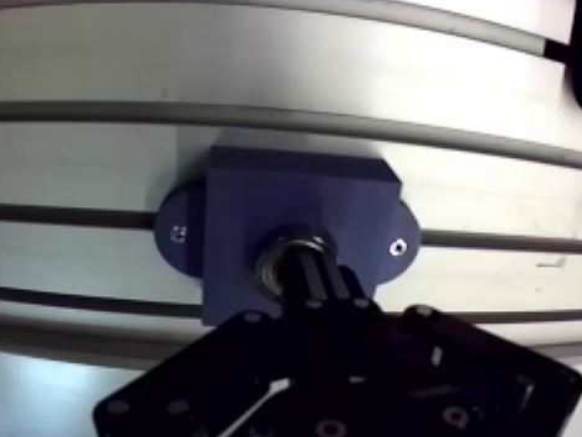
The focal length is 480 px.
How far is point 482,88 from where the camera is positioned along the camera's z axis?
19.0 centimetres

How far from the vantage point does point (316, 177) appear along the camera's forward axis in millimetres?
178

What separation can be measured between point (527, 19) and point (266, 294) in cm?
16.4

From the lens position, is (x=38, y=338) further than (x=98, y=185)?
Yes

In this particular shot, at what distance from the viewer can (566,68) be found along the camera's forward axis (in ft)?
0.617

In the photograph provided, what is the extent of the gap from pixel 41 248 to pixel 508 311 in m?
0.261

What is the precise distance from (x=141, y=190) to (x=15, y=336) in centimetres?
11.9

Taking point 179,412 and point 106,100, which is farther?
point 106,100

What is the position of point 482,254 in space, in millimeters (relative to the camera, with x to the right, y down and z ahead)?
(100, 18, 232)

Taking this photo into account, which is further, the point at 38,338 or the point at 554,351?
the point at 554,351

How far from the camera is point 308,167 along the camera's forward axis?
18.3 cm

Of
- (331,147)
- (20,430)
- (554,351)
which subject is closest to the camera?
(331,147)

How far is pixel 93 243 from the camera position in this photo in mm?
207

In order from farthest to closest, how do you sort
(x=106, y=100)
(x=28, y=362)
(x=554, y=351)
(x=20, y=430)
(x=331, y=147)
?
(x=554, y=351) > (x=20, y=430) > (x=28, y=362) > (x=331, y=147) > (x=106, y=100)

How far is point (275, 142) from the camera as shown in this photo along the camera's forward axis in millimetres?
192

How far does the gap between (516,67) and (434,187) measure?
0.222ft

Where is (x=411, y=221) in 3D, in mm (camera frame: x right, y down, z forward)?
(54, 1, 208)

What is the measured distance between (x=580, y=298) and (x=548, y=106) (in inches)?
5.26

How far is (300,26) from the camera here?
172 mm

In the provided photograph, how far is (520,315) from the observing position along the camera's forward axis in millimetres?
262

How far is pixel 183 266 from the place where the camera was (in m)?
0.204

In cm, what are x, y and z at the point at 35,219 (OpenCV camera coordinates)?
(-11.9, 0.0, 19.9)

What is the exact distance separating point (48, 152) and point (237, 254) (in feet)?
0.305
